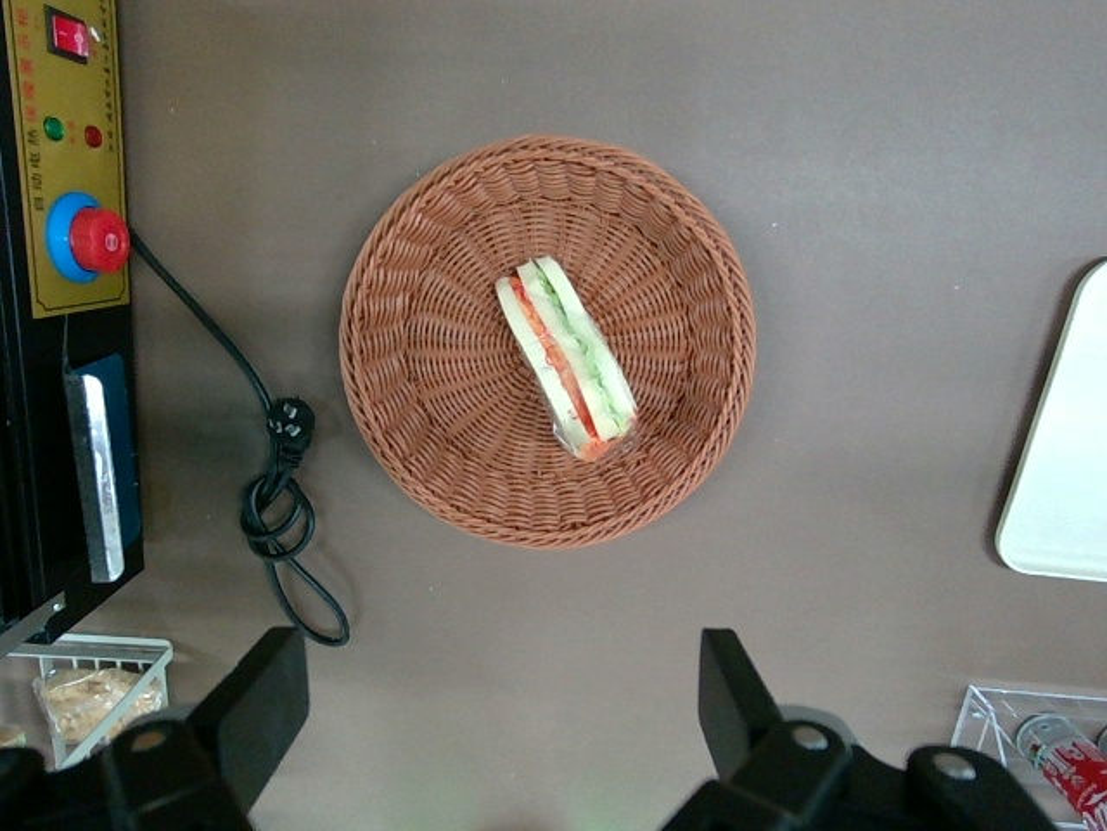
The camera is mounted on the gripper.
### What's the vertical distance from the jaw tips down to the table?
380 mm

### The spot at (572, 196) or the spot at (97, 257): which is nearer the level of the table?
the spot at (572, 196)

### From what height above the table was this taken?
522 mm

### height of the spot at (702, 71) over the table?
0 mm

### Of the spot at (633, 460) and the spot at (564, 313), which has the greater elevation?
the spot at (564, 313)

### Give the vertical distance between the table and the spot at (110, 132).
31 mm

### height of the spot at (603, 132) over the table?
0 mm

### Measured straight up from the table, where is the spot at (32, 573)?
130 mm

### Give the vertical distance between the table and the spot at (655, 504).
57 mm

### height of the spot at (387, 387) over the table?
31 mm

